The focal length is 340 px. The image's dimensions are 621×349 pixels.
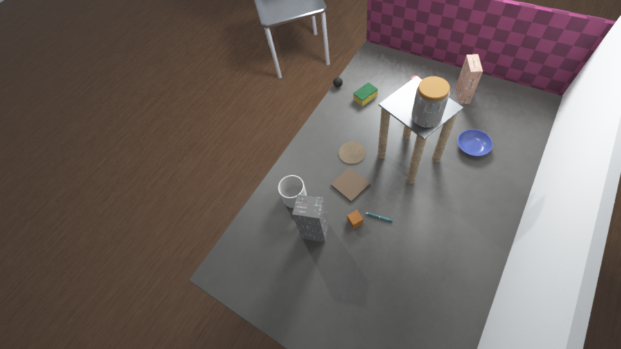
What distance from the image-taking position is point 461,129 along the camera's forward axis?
1.28 metres

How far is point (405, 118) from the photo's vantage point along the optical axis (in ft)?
3.26

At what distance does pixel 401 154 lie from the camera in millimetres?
1259

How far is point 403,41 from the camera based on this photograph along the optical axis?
1533 mm

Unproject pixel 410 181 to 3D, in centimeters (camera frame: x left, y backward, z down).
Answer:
(-35.1, -118.2, 2.5)

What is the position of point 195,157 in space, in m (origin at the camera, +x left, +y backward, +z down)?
(0.771, -2.268, -0.114)

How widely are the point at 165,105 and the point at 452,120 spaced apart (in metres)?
2.20

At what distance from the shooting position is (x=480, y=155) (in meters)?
1.18

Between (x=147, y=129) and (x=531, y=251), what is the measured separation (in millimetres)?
2421

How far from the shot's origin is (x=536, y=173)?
1.15m

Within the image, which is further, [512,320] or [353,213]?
[353,213]

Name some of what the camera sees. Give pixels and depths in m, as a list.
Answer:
- tile (351, 184): 1.208 m
- box (468, 79): 1.230 m
- sponge (365, 94): 1.379 m
- bowl (475, 142): 1.241 m

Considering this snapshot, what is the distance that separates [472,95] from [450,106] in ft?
1.26

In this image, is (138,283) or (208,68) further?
(208,68)

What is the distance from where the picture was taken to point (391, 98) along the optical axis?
1037mm

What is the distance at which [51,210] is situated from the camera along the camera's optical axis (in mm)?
2189

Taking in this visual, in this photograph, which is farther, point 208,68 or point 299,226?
point 208,68

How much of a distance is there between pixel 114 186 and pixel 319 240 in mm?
1738
